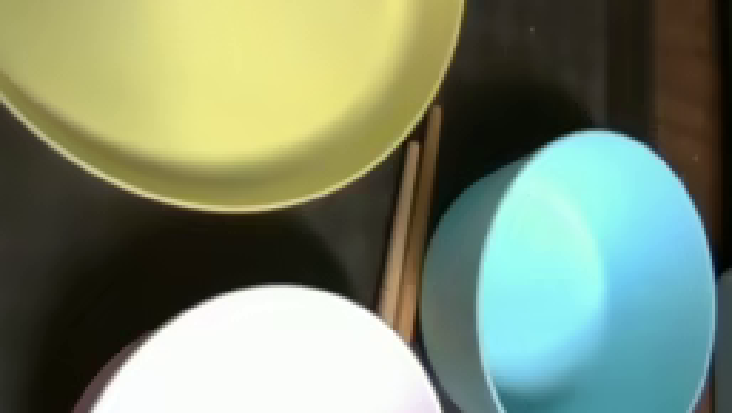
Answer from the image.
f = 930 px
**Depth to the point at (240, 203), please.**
28 centimeters

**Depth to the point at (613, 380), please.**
36 centimeters

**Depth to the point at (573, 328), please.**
37 centimeters

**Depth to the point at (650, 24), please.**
40 centimeters

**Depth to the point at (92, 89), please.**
27 centimeters

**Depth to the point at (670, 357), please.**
35 centimeters

